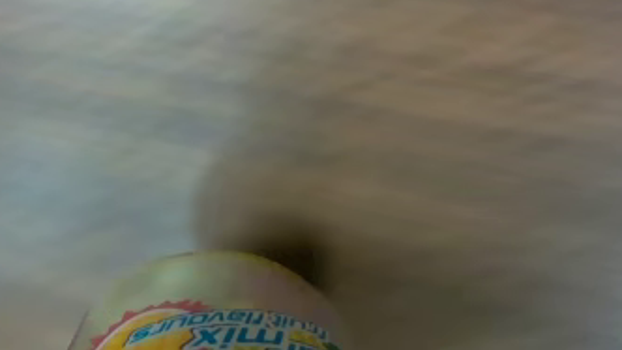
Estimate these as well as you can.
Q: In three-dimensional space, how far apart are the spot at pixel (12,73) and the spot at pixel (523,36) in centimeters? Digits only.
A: 10.2
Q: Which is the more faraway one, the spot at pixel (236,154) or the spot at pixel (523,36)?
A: spot at pixel (236,154)
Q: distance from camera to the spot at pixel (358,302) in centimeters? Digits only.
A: 12.7
